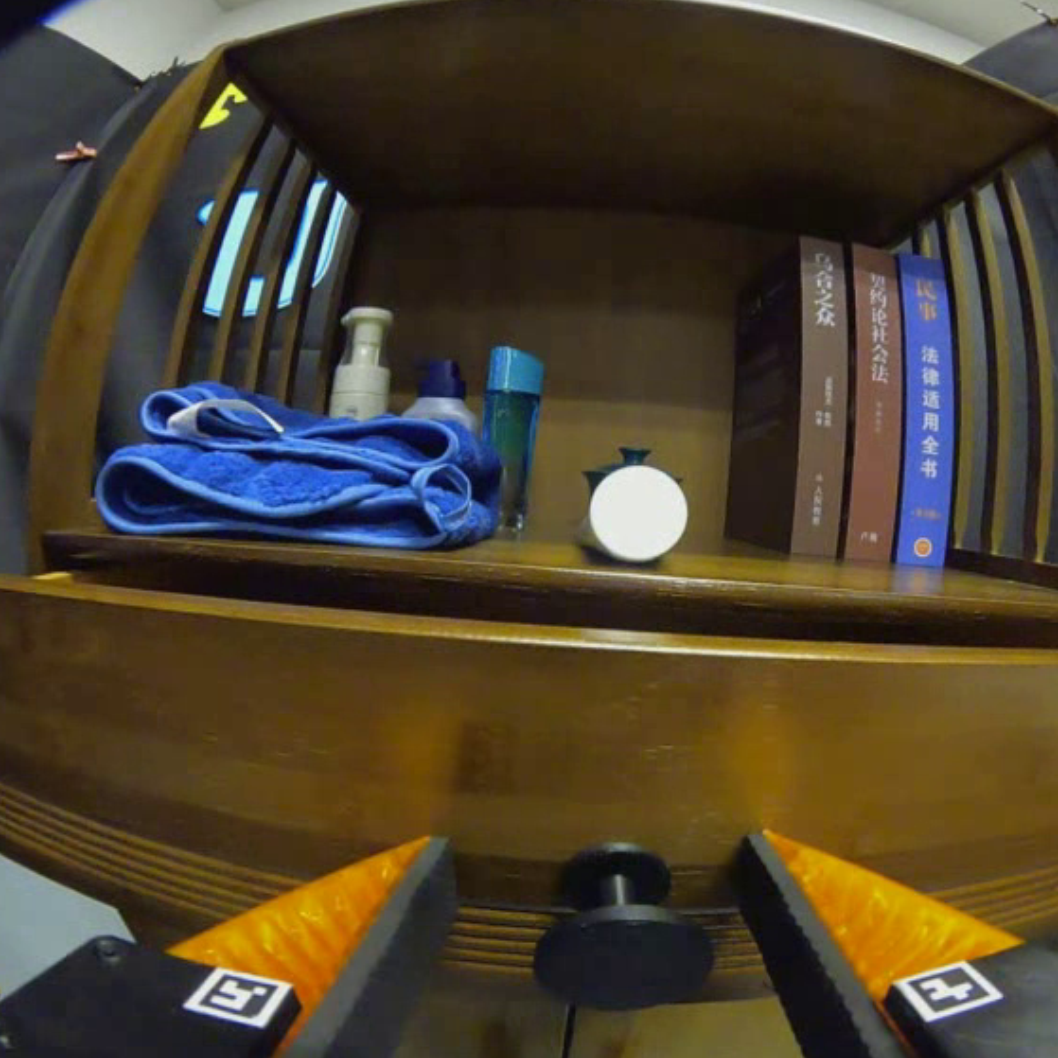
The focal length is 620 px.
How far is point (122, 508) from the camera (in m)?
0.210
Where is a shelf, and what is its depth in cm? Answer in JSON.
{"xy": [600, 583], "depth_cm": 20.8}
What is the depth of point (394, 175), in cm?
40.5
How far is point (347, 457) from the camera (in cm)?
23.4
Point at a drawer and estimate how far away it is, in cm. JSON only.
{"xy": [581, 729], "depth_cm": 13.4}
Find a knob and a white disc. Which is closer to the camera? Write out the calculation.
Knob: at (621, 932), depth ~ 10.9 cm
White disc: at (636, 513), depth ~ 22.3 cm
Depths: 10.9 < 22.3
Closer: knob
